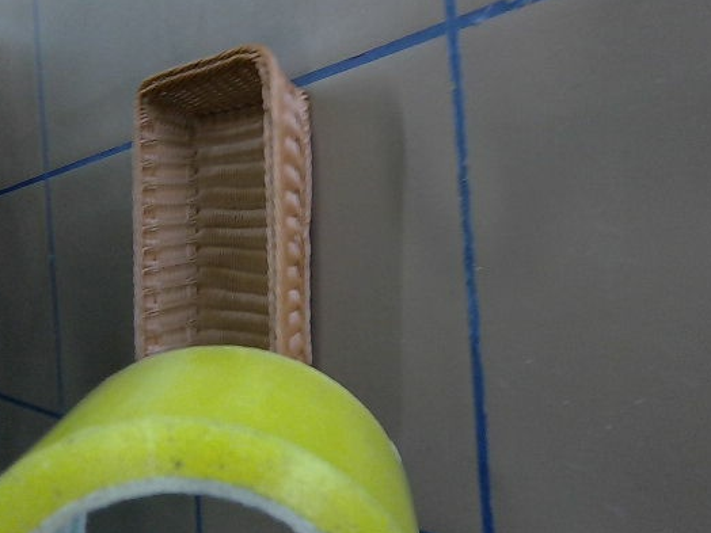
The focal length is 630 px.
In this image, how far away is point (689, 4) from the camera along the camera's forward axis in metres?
0.356

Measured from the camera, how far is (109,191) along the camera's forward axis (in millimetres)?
865

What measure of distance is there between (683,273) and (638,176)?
0.205ft

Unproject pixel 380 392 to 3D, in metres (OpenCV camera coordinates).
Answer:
(0.021, 0.107, 0.534)

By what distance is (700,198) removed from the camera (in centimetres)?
35.9

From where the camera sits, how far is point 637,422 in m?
0.390

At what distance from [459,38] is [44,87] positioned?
80.9 centimetres

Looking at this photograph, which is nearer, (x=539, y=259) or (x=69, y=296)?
(x=539, y=259)

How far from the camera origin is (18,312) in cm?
114.6

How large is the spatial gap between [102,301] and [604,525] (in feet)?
2.377

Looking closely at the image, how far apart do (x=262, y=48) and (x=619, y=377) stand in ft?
1.201

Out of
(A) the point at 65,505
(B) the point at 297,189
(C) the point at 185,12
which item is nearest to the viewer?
(A) the point at 65,505

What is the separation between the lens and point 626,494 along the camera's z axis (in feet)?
1.302

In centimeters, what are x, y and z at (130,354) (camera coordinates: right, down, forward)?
(-30.4, 11.9, 84.4)

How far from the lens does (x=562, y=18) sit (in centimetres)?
40.8

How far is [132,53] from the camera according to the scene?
2.620 ft

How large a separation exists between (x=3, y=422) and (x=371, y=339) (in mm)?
1024

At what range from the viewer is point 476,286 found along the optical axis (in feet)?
1.518

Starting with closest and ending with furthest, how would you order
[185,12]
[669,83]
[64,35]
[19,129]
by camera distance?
[669,83] < [185,12] < [64,35] < [19,129]

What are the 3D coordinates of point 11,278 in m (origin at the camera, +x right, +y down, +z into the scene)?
(-0.645, 0.023, 1.161)

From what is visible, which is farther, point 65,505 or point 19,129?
point 19,129

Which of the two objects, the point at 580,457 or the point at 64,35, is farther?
the point at 64,35

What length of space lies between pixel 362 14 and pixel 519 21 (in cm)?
15.0
